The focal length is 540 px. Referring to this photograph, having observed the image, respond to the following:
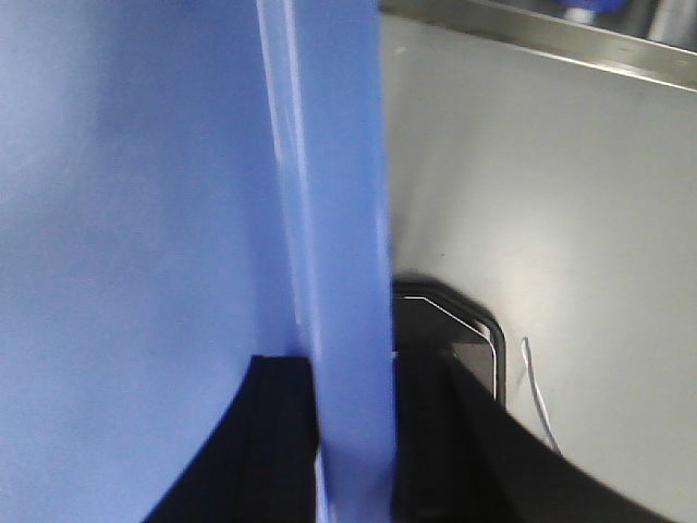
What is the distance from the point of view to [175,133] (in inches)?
4.98

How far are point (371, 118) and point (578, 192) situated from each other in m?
0.899

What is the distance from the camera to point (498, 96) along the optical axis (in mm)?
919

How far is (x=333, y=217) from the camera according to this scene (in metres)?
0.094

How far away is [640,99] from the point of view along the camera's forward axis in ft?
3.485

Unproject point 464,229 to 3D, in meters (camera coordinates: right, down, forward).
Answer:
(0.218, -0.027, 1.011)

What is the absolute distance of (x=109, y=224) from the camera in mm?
132

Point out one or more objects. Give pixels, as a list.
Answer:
- shiny steel rail [524,34]
- thin white wire [535,382]

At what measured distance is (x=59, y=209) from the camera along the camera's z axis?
132 millimetres

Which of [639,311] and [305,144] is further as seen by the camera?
[639,311]

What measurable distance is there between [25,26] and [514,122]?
0.889 m

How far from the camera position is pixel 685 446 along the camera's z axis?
129.2 centimetres

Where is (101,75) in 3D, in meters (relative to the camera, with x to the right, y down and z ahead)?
(-0.058, -0.040, 0.129)

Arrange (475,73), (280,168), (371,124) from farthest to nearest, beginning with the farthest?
1. (475,73)
2. (280,168)
3. (371,124)

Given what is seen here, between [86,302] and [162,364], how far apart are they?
25mm

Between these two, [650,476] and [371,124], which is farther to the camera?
[650,476]

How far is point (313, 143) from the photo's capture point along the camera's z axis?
91 mm

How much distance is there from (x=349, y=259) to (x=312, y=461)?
3.4cm
